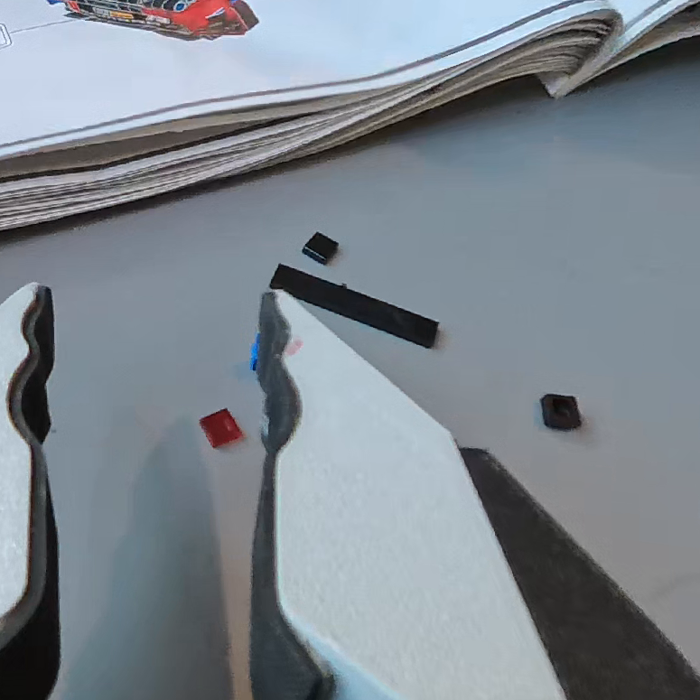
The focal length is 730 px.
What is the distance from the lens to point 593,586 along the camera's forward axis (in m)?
0.084

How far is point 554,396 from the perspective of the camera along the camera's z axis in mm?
210

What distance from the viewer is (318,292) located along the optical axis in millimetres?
213

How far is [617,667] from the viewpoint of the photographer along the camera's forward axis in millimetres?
75

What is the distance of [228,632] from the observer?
160 mm

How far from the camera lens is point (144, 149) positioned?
0.209 m

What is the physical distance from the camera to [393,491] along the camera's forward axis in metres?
0.090

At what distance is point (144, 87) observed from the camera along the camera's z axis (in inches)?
8.17

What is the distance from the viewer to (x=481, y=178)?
0.255 meters
